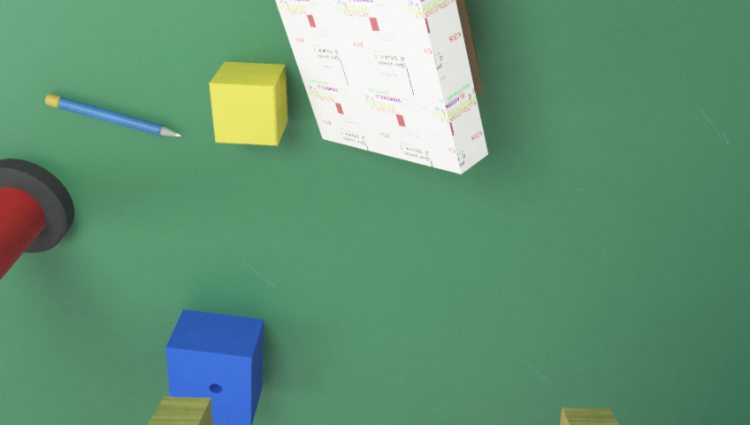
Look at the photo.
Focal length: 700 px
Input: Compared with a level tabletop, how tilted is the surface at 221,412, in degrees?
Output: 0
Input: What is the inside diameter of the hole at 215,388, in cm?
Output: 1.3
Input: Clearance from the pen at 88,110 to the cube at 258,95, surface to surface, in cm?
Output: 4.5
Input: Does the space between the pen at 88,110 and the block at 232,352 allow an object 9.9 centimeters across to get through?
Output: Yes.
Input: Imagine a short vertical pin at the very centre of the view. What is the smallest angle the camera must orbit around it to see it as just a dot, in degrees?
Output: 32
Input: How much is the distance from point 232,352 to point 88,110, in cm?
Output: 25.1
